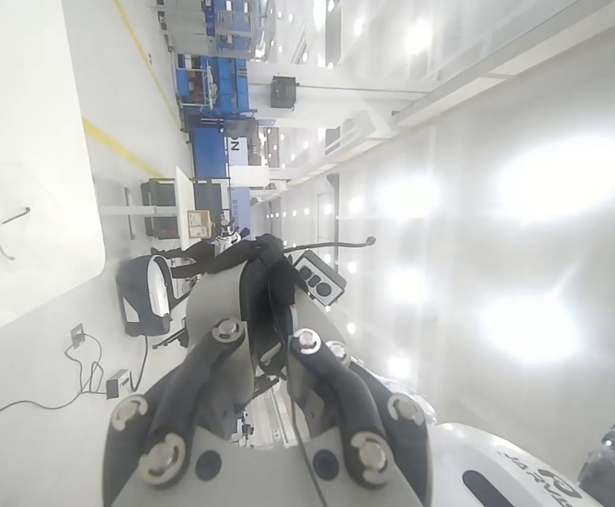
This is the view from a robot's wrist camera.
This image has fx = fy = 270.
**Question:** What's the camera's distance to the point at (265, 29)? Roughly is fine.
**Answer:** 514 centimeters

**Question:** Is the point at (445, 433) more in the foreground than the point at (313, 81)? Answer yes or no.
**Answer:** yes

**Question:** Hey, which is nearer the camera, the point at (81, 123) or the point at (462, 11)?
**Answer:** the point at (81, 123)

